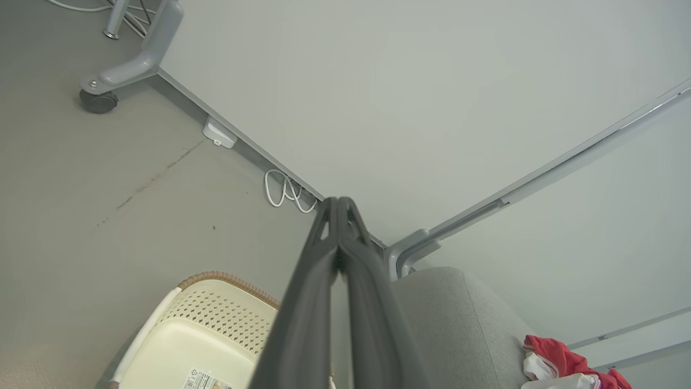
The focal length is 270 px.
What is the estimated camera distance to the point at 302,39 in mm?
607

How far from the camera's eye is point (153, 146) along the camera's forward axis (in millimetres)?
612

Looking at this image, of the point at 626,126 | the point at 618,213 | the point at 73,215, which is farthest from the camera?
the point at 618,213

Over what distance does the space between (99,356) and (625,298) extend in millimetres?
1723

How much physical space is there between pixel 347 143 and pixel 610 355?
1634mm

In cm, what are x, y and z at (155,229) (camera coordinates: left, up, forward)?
(38.0, -8.4, 51.2)

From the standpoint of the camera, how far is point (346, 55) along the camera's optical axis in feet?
2.041

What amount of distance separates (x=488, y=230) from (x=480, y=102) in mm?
471

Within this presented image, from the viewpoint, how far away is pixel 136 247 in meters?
0.470

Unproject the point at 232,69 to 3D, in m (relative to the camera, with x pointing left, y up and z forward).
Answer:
(0.289, 0.298, 0.658)

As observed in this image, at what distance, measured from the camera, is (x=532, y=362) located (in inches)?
19.40

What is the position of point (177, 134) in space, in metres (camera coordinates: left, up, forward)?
(0.445, 0.139, 0.681)

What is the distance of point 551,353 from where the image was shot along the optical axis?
1.636 ft

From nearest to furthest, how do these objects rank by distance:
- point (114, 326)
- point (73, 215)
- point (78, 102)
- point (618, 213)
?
1. point (114, 326)
2. point (73, 215)
3. point (78, 102)
4. point (618, 213)

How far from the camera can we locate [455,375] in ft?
1.575

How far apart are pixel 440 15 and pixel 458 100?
0.659 feet

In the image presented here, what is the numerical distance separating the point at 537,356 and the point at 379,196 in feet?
1.775

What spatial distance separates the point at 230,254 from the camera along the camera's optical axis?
1.969 ft

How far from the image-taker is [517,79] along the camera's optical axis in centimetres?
62.3

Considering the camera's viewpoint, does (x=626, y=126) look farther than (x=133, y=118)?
Yes

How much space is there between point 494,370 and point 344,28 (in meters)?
0.759

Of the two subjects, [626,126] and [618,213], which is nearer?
[626,126]
